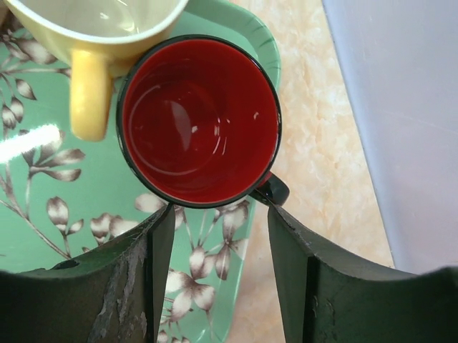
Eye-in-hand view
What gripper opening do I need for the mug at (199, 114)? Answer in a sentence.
The width across the mug at (199, 114) works out to 8.7 cm.

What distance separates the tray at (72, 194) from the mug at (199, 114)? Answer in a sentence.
As the crow flies, the tray at (72, 194) to the mug at (199, 114) is 10.8 cm.

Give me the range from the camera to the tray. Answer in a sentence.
The tray has a depth from the camera of 20.0 cm.

